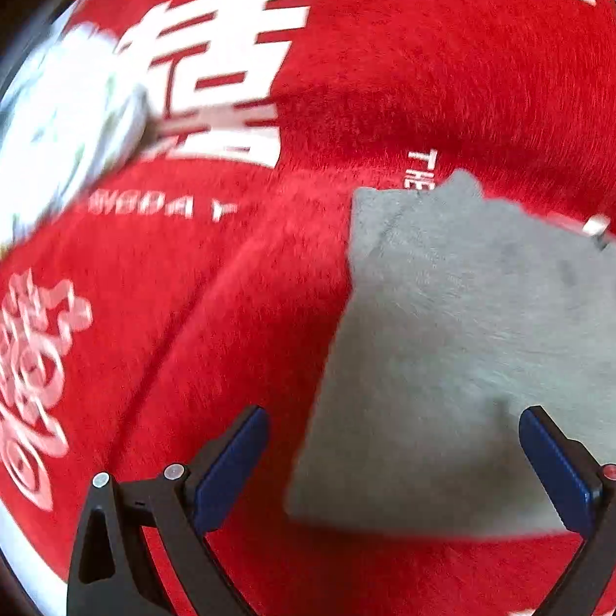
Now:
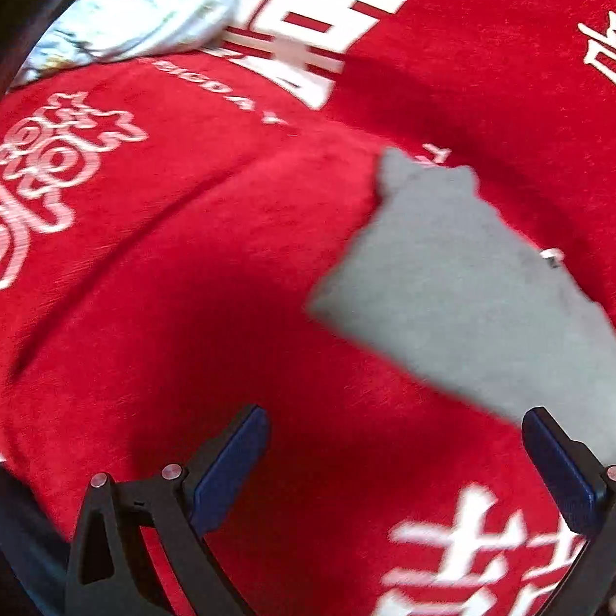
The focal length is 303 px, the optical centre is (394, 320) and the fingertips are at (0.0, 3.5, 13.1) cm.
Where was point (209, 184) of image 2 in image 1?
[174, 328]
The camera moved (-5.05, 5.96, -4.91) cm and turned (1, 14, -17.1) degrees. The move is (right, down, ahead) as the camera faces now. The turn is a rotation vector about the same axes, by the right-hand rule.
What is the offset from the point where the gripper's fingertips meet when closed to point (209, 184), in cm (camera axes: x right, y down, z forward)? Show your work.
Match in image 1: (174, 328)
Lens distortion: too large to triangulate
Estimated depth ≈ 16.7 cm
Right of the camera ≈ -12.9 cm
Down from the camera ≈ -9.5 cm
Offset = (right, down, depth) - fingertips = (-12.9, -9.5, 16.7) - (0.0, 3.5, 13.1) = (-12.9, -13.0, 3.6) cm
If I closed now, would that point be between the fingertips? no
